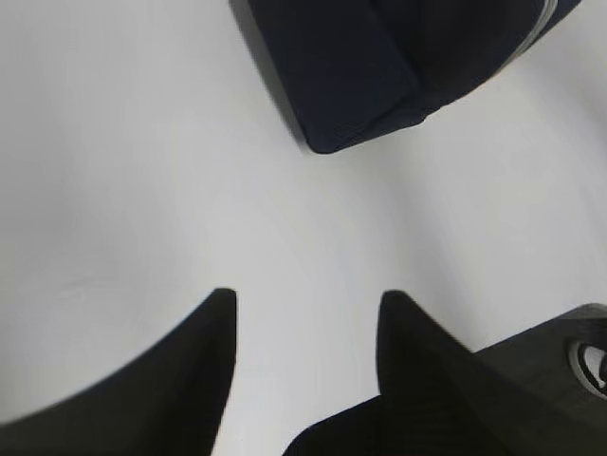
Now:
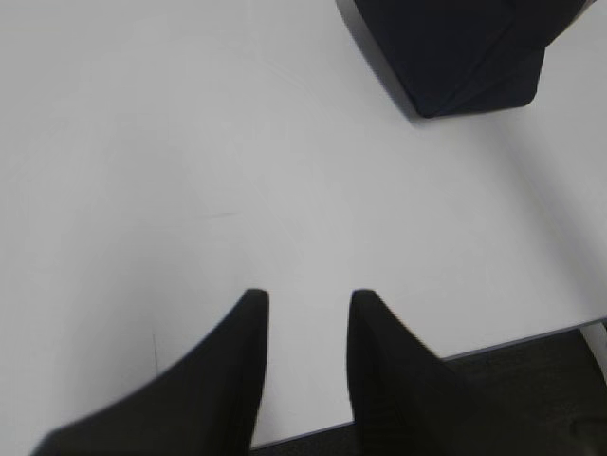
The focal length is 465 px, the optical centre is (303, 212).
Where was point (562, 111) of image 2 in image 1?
[439, 141]
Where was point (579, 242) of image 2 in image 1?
[441, 288]
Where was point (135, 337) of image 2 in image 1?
out of view
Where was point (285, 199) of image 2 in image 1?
[162, 264]
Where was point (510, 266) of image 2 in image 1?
hidden
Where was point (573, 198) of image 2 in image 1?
[440, 241]
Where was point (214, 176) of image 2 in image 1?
[73, 240]
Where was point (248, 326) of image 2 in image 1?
on the gripper
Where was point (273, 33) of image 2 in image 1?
[128, 20]
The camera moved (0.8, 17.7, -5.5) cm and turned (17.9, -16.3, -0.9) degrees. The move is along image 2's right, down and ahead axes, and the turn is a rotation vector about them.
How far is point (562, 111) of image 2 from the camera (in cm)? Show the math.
Match in image 1: (439, 141)
Lens distortion: small
Without the rotation = (439, 141) rotated by (-17.9, 16.3, 0.9) degrees = (602, 292)
Parallax in y = 292 − 111 = 181 px
Pixels from centre = 292 − 212 = 80 px
Depth = (focal length × move down − pixels from centre × move ahead) ÷ parallax = (465 × 17.7 − 80 × (-5.5)) ÷ 181 = (8230.5 − (-440)) ÷ 181 = 8670.5 ÷ 181 = 47.9 cm
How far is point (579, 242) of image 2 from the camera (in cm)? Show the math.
Match in image 1: (441, 288)
Lens distortion: small
Without the rotation = (441, 288) rotated by (-17.9, 16.3, 0.9) degrees = (630, 482)
Parallax in y = 482 − 242 = 240 px
Pixels from centre = 482 − 212 = 270 px
Depth = (focal length × move down − pixels from centre × move ahead) ÷ parallax = (465 × 17.7 − 270 × (-5.5)) ÷ 240 = (8230.5 − (-1485)) ÷ 240 = 9715.5 ÷ 240 = 40.5 cm
